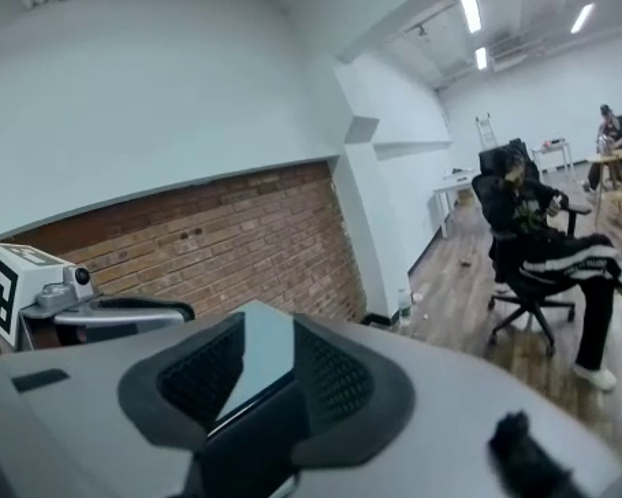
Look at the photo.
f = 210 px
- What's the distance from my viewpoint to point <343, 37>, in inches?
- 40.3 inches
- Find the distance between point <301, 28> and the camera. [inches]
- 44.4 inches
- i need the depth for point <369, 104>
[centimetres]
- 135.6 centimetres
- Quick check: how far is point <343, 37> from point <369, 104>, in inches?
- 20.8 inches
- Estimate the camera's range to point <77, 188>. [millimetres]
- 441 millimetres
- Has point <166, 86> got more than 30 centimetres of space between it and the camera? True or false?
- True
